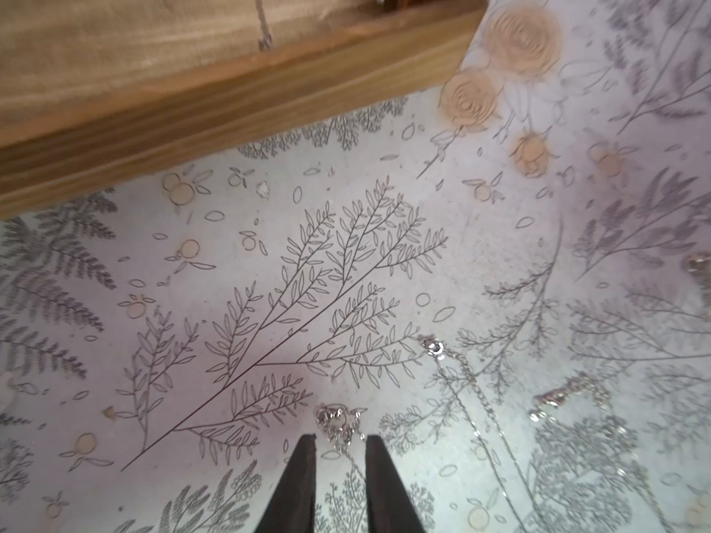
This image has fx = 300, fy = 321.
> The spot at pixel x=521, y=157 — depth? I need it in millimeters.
138
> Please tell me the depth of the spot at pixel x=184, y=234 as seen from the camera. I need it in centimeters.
12.9
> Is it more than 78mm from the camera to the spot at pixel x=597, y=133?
yes
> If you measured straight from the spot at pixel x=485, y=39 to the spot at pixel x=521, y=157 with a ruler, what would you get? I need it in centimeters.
5.4
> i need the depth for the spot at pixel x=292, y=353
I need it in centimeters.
12.4
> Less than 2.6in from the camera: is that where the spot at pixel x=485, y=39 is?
no
